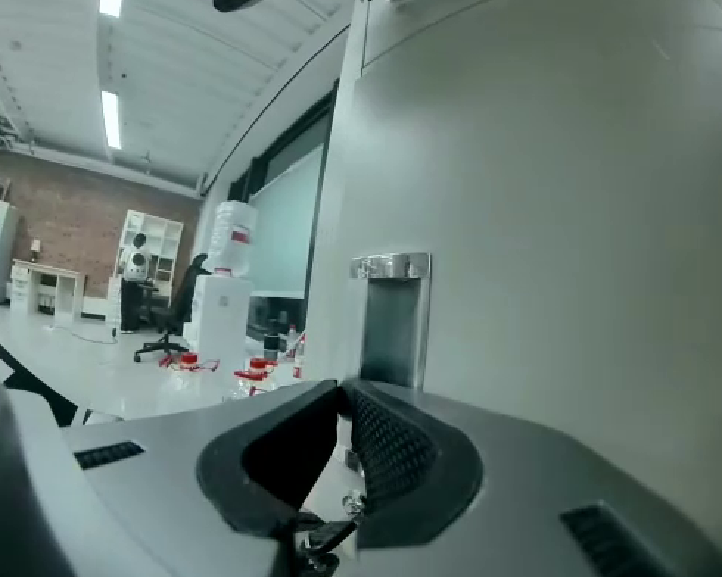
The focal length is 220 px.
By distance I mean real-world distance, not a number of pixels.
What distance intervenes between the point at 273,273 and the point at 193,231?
2.865 metres

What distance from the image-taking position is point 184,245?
3.210 meters

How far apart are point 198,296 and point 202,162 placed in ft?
10.321

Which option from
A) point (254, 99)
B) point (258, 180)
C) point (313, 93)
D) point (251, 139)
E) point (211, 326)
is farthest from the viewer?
point (258, 180)

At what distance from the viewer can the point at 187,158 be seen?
8.548 ft

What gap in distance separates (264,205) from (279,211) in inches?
16.52

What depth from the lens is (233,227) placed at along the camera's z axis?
1153 millimetres

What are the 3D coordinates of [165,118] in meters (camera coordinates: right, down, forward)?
(-2.447, -2.118, 1.728)

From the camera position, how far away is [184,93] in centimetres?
146.7

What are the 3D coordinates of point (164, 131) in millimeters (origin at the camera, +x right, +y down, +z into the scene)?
(-2683, -2119, 1947)

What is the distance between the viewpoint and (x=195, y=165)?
2829 mm

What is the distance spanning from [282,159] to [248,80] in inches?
36.72

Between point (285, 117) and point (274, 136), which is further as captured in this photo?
point (274, 136)

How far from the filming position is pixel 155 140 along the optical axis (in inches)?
80.99

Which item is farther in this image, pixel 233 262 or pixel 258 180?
pixel 258 180

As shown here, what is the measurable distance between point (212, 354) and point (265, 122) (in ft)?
7.560

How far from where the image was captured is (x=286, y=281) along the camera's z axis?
163.6cm

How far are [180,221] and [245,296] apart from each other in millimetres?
3343

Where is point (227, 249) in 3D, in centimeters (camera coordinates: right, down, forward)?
(-77.0, -21.8, 114.5)

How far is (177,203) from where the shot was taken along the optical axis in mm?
3051

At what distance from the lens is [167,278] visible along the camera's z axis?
3013 millimetres

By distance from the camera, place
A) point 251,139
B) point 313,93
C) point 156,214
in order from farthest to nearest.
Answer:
point 156,214, point 251,139, point 313,93
